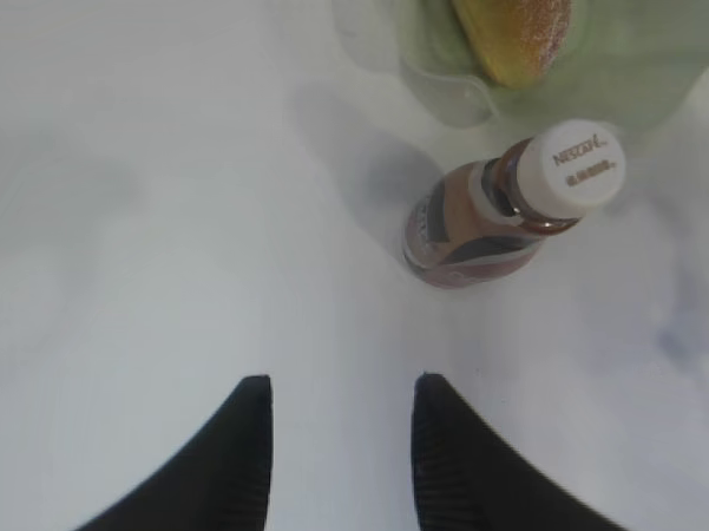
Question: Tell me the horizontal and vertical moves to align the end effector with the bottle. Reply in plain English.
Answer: It needs 61 millimetres right and 5 millimetres up.

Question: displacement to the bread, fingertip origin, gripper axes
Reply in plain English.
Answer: That's 98 millimetres right, 74 millimetres up and 245 millimetres forward.

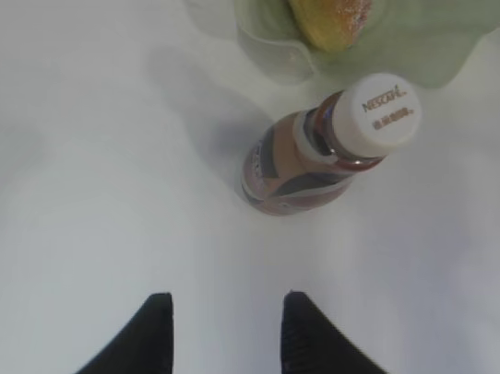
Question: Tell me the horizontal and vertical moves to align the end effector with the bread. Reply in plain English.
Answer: It needs 73 millimetres right and 77 millimetres up.

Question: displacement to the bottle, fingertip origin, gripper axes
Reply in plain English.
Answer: That's 41 millimetres right, 12 millimetres up and 120 millimetres forward.

